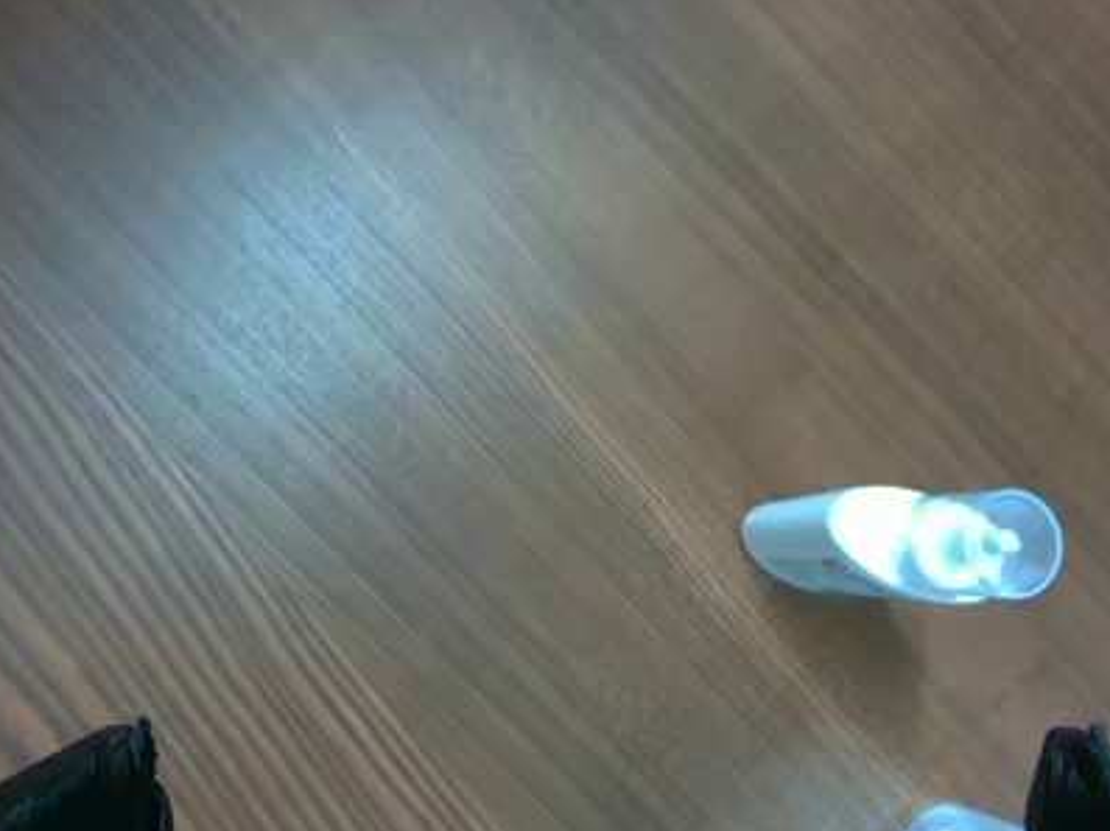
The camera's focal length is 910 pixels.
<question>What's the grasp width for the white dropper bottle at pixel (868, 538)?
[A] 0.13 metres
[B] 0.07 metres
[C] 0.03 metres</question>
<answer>[C]</answer>
